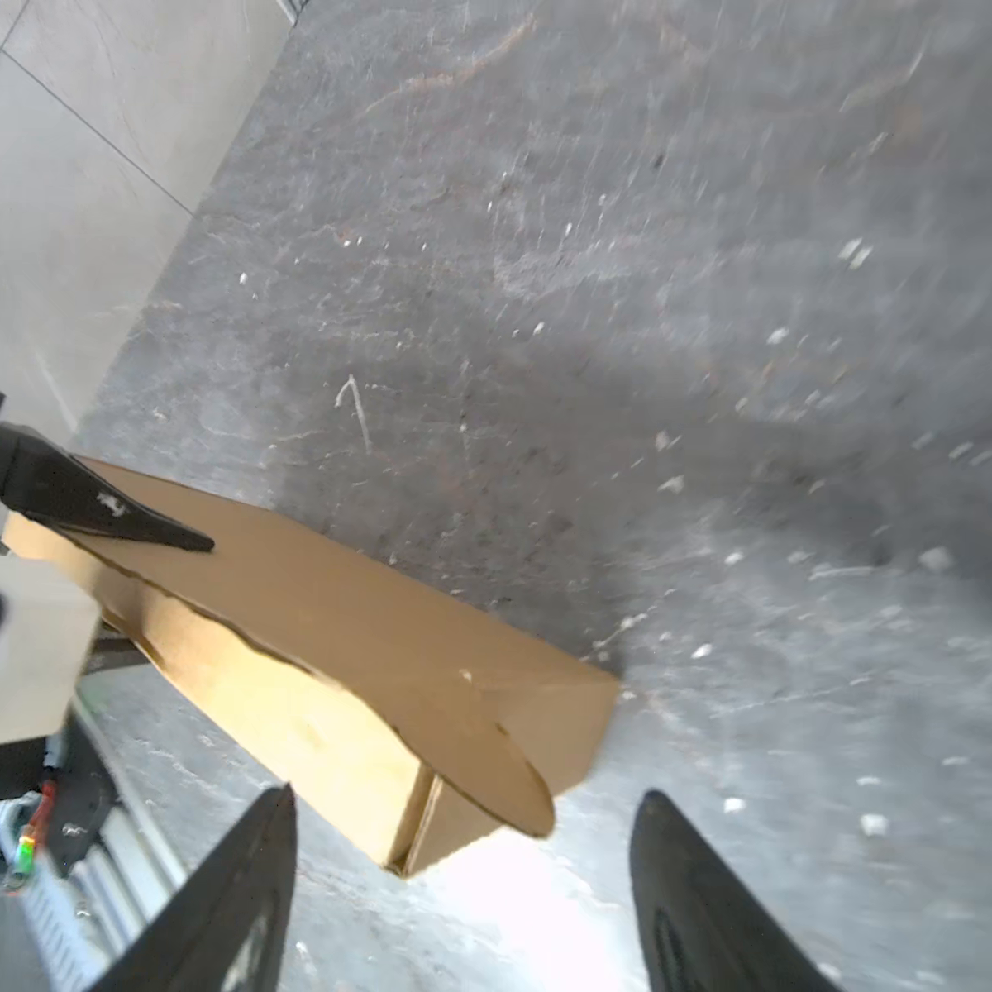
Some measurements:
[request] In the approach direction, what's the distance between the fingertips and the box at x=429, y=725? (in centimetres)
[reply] 2.9
